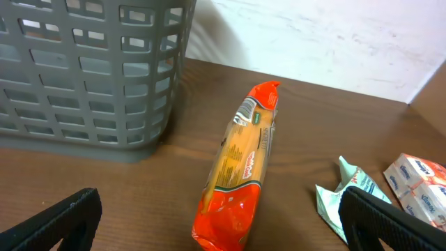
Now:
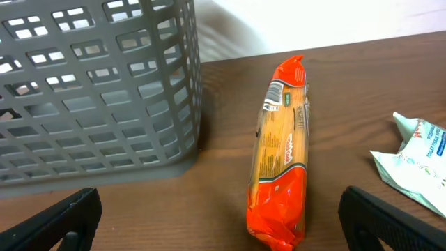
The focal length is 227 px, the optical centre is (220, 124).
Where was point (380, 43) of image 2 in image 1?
[341, 93]
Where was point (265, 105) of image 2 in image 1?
[235, 118]
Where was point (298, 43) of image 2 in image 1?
[276, 69]
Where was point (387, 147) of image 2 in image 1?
[327, 184]
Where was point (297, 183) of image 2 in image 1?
[251, 199]
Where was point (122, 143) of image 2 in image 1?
[85, 114]
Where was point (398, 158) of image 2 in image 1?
[336, 197]
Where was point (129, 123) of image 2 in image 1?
[100, 97]
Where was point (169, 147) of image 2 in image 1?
[133, 132]
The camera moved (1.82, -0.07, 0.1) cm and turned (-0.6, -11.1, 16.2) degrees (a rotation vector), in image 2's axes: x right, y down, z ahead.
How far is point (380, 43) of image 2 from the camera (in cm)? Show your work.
Same point in image 1: (341, 93)
Lens distortion: small
With the camera's turn undone = (341, 93) rotated by (0.6, 11.1, -16.2) degrees = (388, 43)
Shift in x = 388 - 380 = 8 px, too small to triangulate
Depth by eye ≈ 53.2 cm
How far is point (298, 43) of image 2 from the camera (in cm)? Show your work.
Same point in image 1: (276, 69)
Lens distortion: small
With the camera's turn undone = (276, 69) rotated by (0.6, 11.1, -16.2) degrees = (306, 42)
Shift in x = 306 - 298 = 8 px, too small to triangulate
Depth by eye ≈ 56.6 cm
